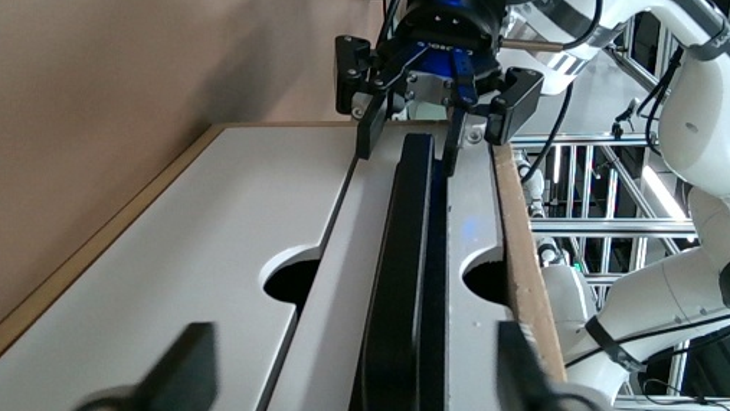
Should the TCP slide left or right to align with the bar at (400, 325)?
To bring the tool in line with the bar at (400, 325), nudge it right.
